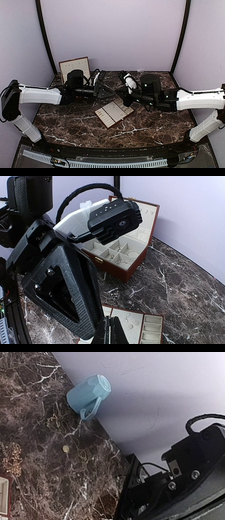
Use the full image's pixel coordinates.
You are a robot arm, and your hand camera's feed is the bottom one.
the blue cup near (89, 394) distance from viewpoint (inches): 19.9
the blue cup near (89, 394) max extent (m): 0.126
